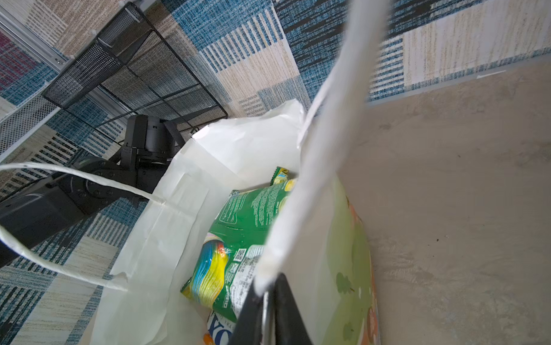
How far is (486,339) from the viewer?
222 mm

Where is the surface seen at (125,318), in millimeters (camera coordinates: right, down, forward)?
(-122, 110, 160)

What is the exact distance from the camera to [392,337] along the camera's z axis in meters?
0.25

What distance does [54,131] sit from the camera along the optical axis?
569mm

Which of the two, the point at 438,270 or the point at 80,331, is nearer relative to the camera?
the point at 438,270

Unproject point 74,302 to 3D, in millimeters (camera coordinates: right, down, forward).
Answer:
(-581, 350, 568)

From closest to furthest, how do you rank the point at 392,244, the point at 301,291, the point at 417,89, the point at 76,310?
the point at 301,291, the point at 392,244, the point at 417,89, the point at 76,310

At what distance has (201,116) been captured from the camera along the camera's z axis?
24.54 inches

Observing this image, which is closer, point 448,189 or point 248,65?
point 448,189

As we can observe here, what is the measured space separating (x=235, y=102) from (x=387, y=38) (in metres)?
0.39

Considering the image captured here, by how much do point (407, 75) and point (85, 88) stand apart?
716mm

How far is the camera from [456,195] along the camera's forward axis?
0.995ft

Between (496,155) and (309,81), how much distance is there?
0.36 meters

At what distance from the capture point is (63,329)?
1.787ft

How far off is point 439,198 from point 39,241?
0.52 meters

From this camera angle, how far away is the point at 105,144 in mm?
674

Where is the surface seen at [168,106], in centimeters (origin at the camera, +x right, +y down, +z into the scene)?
(-34.0, -19.5, 63.6)

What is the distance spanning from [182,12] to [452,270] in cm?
63.6

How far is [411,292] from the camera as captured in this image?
0.880 ft

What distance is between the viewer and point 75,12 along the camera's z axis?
18.23 inches

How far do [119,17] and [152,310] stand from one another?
52.4 cm

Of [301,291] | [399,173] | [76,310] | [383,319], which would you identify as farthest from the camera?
[76,310]

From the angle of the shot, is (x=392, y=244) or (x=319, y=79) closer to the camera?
(x=392, y=244)
